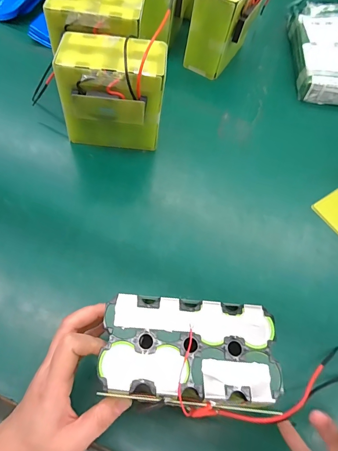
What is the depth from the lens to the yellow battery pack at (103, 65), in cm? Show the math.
Edges: (110, 35), (110, 147)
Real size parallel to the image plane ~ 16.5 cm
Size in the image = 147 - 35 = 112 px
Focal length ~ 320 px
Depth = focal length * real size / size in the image = 320 * 16.5 / 112 = 47.1 cm
